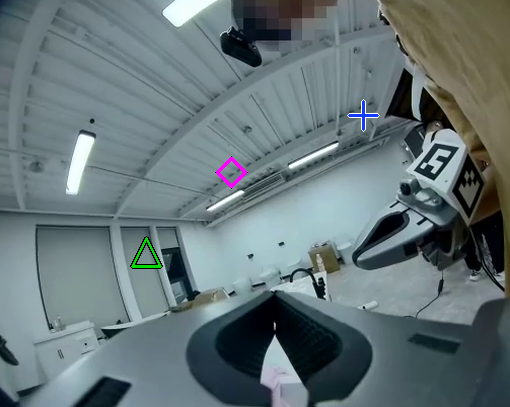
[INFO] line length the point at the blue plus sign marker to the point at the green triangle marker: 5.67 m
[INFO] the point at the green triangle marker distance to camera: 3.23 m
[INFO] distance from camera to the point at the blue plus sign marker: 2.44 m
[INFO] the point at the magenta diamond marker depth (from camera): 3.43 m
